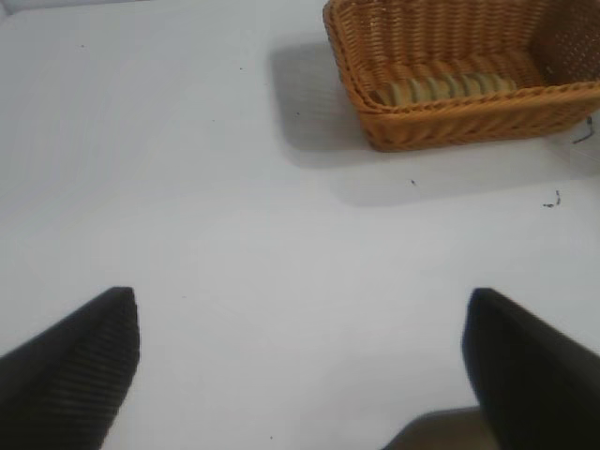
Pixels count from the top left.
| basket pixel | <450, 112> |
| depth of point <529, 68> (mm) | 509 |
